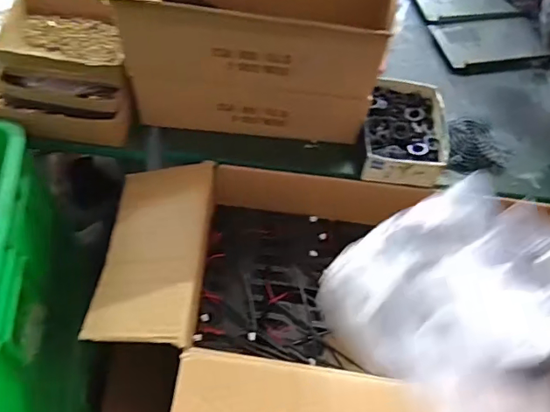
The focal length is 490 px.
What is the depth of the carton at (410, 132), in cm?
71.5
